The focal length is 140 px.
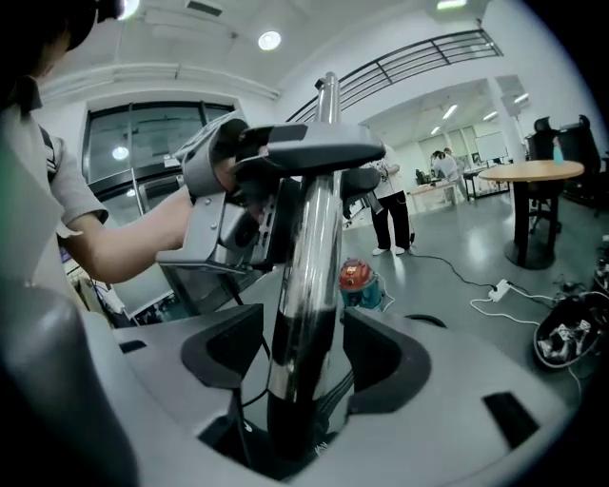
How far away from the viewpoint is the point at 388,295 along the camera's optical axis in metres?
1.152

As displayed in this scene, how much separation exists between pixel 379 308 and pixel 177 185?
10.927ft

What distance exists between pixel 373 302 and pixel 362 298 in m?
0.130

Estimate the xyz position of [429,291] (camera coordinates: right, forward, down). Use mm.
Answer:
(1083, 939, 444)

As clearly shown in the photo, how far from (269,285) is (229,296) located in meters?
0.835

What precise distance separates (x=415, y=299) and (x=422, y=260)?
0.644 metres

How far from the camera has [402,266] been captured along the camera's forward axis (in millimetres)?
1432

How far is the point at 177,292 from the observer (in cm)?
179.6

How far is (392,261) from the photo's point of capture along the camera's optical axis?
1.642 meters

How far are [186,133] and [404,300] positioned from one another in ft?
14.798

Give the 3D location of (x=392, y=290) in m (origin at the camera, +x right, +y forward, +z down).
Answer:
(0.866, 1.192, 0.490)

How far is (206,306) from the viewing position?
211.7 centimetres

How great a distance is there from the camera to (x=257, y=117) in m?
3.168

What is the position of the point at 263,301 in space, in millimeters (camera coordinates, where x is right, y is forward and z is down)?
(-566, 2024, 929)

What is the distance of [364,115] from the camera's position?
8.045 feet

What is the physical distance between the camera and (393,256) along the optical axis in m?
1.735

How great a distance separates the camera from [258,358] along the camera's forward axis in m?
1.025
